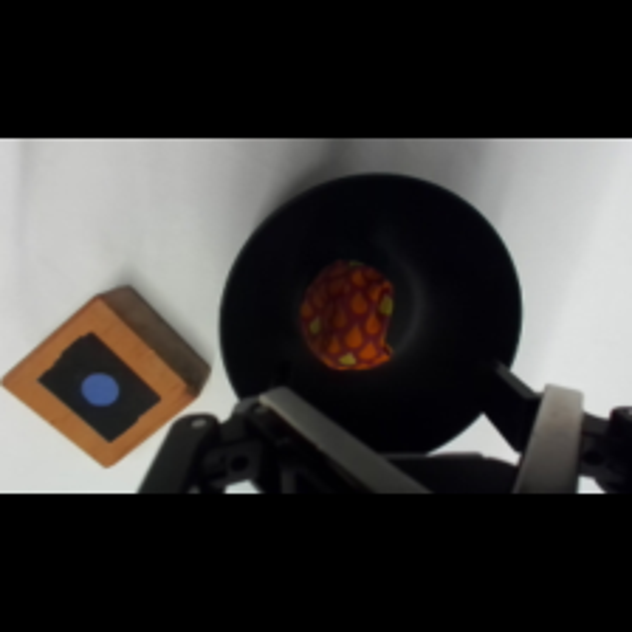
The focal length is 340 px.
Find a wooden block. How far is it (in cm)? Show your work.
Pixel: (114, 373)
Opposite edges: (61, 330), (158, 428)
Size in the image = sqrt((158 - 61)^2 + (428 - 330)^2) = 138 px
Real size ≈ 8.4 cm
Depth = focal length * real size / size in the image = 340 * 8.4 / 138 = 20.7 cm
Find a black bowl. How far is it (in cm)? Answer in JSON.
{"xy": [458, 289], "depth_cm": 22.7}
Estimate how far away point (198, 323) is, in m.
0.248
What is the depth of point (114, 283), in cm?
23.6
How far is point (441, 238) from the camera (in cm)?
21.3
